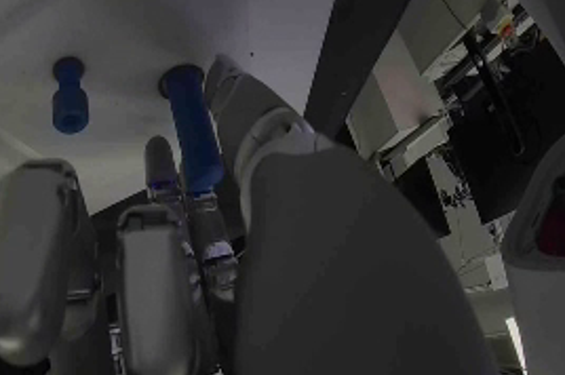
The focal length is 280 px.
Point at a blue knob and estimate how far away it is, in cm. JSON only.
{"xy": [68, 102], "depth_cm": 8.0}
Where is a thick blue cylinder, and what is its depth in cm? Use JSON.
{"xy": [203, 161], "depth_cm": 11.2}
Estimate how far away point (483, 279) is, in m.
3.143
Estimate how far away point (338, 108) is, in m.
0.265
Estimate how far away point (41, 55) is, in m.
0.075
